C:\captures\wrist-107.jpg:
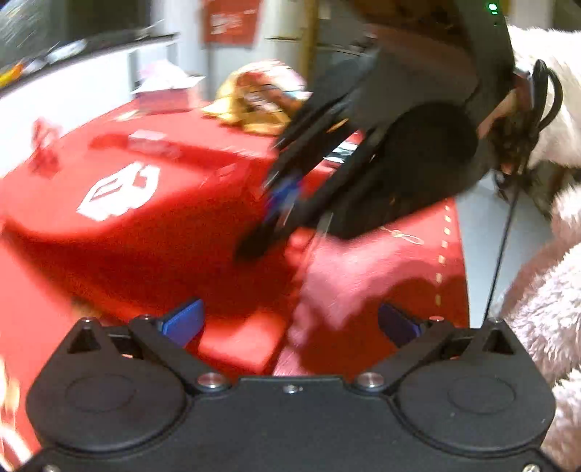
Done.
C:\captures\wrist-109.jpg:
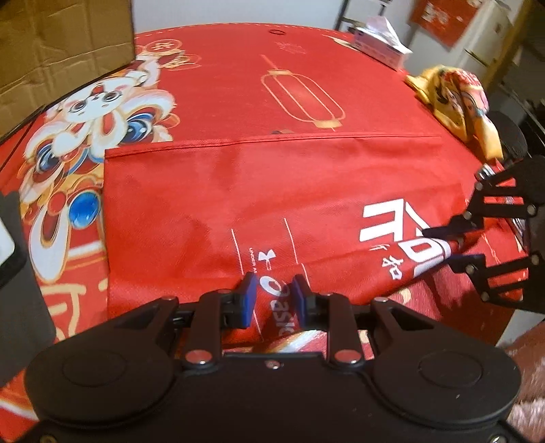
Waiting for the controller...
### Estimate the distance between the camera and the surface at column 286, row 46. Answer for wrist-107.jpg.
The camera is 1528 mm from the surface at column 286, row 46.

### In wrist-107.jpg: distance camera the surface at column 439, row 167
It's about 98 mm away.

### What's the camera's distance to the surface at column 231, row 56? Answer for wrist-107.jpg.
About 1478 mm from the camera.

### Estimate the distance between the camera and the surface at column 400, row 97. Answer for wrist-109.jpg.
Approximately 388 mm.

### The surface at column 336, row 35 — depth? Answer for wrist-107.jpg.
Maybe 2501 mm.

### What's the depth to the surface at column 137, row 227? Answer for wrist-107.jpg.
Close to 229 mm.

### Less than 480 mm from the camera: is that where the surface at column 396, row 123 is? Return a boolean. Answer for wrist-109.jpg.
True

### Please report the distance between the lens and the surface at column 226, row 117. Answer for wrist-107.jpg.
I'd say 439 mm.

